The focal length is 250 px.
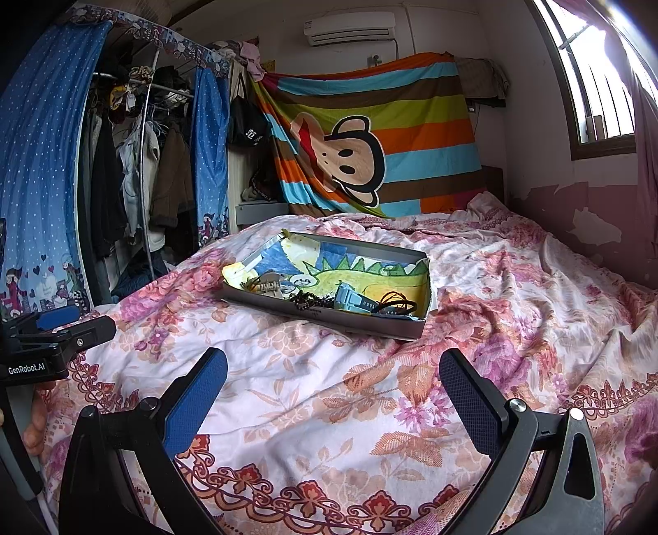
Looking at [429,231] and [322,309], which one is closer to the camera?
[322,309]

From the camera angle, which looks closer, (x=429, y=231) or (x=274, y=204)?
(x=429, y=231)

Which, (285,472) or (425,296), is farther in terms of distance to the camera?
(425,296)

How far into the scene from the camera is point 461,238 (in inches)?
42.96

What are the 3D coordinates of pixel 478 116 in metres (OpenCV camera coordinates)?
(1.166, -1.272, 1.443)

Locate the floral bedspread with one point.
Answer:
[309,391]

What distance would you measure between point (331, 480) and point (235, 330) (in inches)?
10.43

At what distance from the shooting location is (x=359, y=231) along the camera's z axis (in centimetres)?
126.3

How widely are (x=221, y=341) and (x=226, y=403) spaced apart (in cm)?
13.9

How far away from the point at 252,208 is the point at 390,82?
1.361m

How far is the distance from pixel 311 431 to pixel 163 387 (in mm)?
153

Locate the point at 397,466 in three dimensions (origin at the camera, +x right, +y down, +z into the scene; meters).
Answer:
(0.052, 0.147, 0.151)

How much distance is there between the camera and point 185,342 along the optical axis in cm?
30.6

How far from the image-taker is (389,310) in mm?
366

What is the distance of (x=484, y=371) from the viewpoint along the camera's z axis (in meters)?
0.236

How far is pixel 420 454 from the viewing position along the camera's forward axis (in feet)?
0.517

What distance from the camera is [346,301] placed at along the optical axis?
359 mm

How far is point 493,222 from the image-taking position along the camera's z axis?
4.060ft
